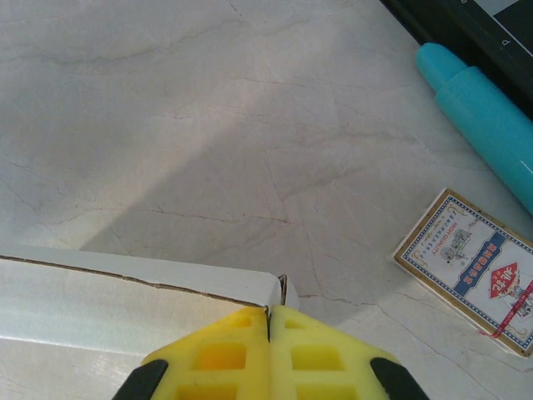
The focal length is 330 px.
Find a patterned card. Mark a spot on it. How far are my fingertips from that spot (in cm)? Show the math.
Where the fingertips would meet: pixel (267, 324), depth ≈ 9.3 cm
Patterned card: pixel (460, 252), depth ≈ 19.8 cm
Forward = object depth − fingertip depth = 19.8 − 9.3 = 10.5 cm
Right of the fingertips ≈ 11.9 cm
Down from the fingertips ≈ -0.4 cm
Total distance = √(forward² + right² + down²) = √(10.5² + 11.9² + (-0.4)²) = 15.9 cm
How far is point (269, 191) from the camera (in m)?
0.245
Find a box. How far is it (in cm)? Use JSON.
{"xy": [84, 314], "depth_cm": 10.3}
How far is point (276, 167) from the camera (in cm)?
24.9
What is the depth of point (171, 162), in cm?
26.4
